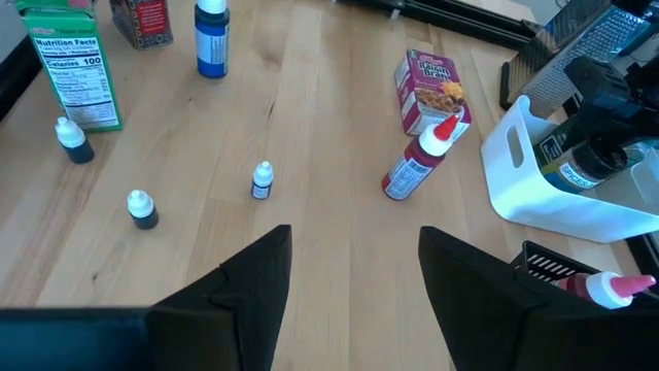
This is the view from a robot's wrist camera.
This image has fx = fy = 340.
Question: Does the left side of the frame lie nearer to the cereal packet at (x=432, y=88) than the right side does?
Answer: No.

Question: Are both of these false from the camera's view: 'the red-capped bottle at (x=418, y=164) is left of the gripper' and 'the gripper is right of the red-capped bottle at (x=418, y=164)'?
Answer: Yes.

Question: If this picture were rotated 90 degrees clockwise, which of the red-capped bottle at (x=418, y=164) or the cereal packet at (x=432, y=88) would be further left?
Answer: The red-capped bottle.

